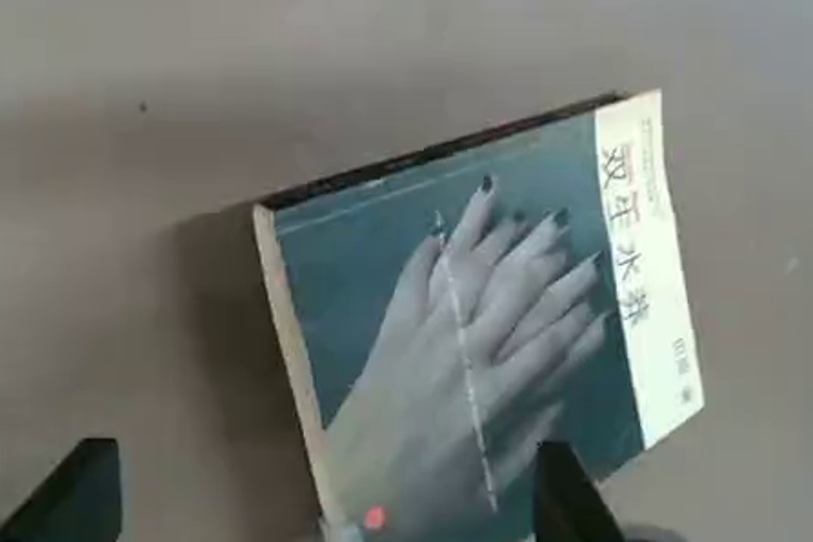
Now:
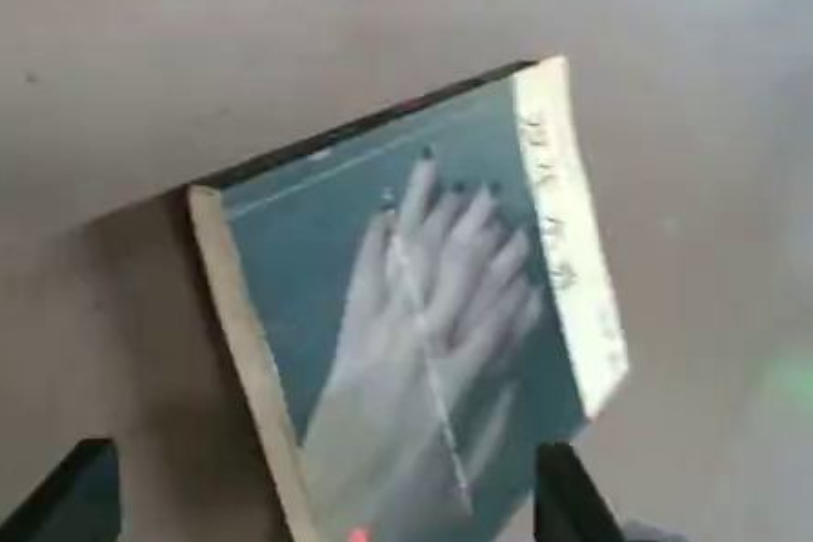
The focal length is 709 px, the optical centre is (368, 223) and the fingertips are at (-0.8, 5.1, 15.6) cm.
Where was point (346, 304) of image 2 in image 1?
[386, 314]
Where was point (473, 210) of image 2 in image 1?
[533, 237]
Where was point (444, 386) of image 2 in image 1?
[481, 395]
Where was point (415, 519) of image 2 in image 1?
[436, 509]
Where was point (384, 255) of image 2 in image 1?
[430, 273]
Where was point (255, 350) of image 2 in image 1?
[295, 345]
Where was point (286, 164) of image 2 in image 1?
[339, 190]
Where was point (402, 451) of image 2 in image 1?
[428, 448]
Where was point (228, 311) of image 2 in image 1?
[277, 311]
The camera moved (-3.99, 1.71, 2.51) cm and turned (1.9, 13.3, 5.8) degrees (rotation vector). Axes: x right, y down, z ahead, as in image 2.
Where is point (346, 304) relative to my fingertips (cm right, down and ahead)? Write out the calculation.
In image 1: (386, 314)
Lens distortion: small
Without the rotation = (386, 314) rotated by (-1.9, -13.3, -5.8) degrees = (230, 346)
Parallax in x = 230 - 346 = -116 px
Pixels from centre = 230 - 368 = -138 px
Depth = (focal length * move right - pixels from centre * move ahead) / parallax = (709 * (-3.99) - (-138) * 2.51) / (-116) = (-2828.91 - (-346.38)) / (-116) = -2482.53 / (-116) = 21.4 cm
Right of the camera = (x - centre x) * depth / focal length = (346 - 368) * 21.4 / 709 = -0.7 cm
Down from the camera = (y - centre y) * depth / focal length = (304 - 223) * 21.4 / 709 = 2.4 cm
From the fingertips = (right, down, depth) - fingertips = (-0.7, 2.4, 21.4) - (-0.8, 5.1, 15.6) = (0.1, -2.7, 5.8) cm
If I closed now, would that point be between the fingertips? no
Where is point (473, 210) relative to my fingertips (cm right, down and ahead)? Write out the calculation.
In image 1: (533, 237)
Lens distortion: small
Without the rotation = (533, 237) rotated by (-1.9, -13.3, -5.8) degrees = (368, 252)
Parallax in x = 368 - 473 = -105 px
Pixels from centre = 368 - 368 = 0 px
Depth = (focal length * move right - pixels from centre * move ahead) / parallax = (709 * (-3.99) - 0 * 2.51) / (-105) = (-2828.91 - 0) / (-105) = -2828.91 / (-105) = 26.9 cm
Right of the camera = (x - centre x) * depth / focal length = (473 - 368) * 26.9 / 709 = 4.0 cm
Down from the camera = (y - centre y) * depth / focal length = (210 - 223) * 26.9 / 709 = -0.5 cm
From the fingertips = (right, down, depth) - fingertips = (4.0, -0.5, 26.9) - (-0.8, 5.1, 15.6) = (4.8, -5.6, 11.3) cm
If I closed now, would that point be between the fingertips? no
